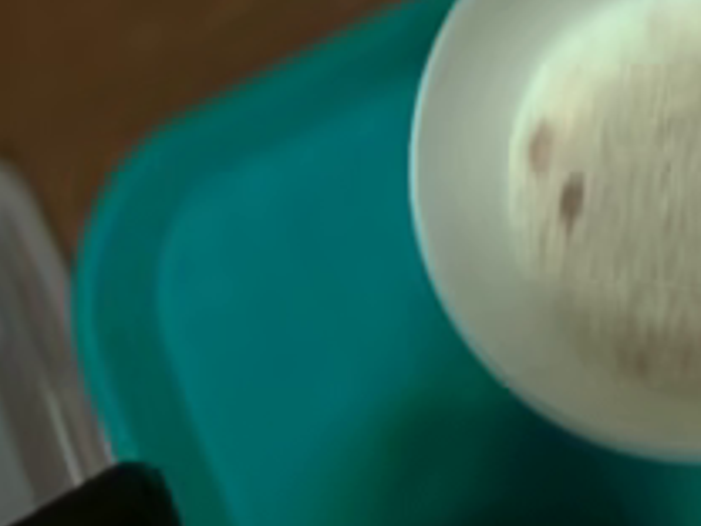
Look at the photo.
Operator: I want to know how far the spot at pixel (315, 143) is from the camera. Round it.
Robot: 29 cm
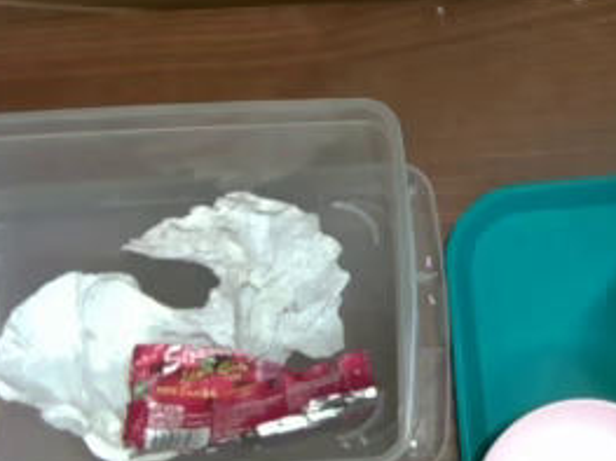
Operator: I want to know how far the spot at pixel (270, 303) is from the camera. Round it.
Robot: 46 cm
